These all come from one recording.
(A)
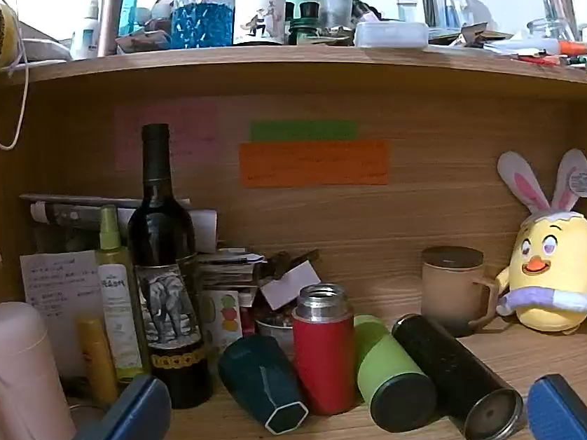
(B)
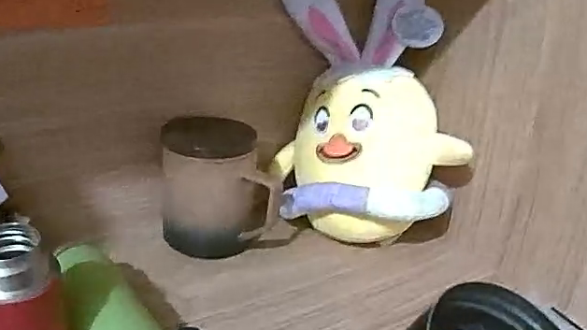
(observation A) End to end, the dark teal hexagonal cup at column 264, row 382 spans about 0.107 m.
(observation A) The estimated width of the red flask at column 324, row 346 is 0.061 m.
